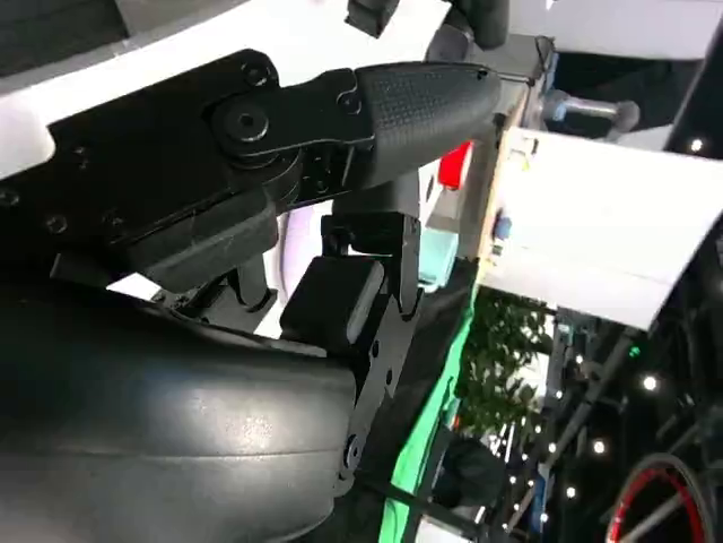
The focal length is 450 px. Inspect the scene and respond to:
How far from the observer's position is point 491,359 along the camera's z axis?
15.430 feet

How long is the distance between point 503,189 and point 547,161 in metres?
0.28

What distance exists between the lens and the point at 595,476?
519.0 centimetres

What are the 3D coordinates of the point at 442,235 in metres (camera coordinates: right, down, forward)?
(0.112, -0.056, 0.624)

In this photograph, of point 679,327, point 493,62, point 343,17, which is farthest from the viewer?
point 679,327

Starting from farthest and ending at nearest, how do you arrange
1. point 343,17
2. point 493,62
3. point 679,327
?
point 679,327 > point 493,62 > point 343,17

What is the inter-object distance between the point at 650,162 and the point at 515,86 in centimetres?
77.3

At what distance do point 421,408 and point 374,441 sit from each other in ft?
0.45

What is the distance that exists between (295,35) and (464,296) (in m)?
1.05

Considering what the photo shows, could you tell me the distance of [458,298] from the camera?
1.25 metres

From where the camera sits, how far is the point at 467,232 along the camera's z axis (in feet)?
8.16

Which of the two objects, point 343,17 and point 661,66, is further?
point 661,66

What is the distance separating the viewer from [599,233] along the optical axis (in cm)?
245.6

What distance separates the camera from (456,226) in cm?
249.2

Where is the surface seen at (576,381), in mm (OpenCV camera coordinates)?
(2596, 1291, 5331)

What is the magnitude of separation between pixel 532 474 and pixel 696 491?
5.378 ft

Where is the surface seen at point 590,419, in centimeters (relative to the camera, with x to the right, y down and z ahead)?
(273.6, 172.9, 527.4)

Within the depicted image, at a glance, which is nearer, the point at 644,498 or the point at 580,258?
the point at 580,258

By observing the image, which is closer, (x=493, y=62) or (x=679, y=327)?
(x=493, y=62)

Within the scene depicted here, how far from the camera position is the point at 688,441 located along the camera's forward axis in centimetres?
416.2

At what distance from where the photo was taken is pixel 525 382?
190.34 inches

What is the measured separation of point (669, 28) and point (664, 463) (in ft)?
13.38

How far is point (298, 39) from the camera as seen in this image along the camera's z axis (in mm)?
289
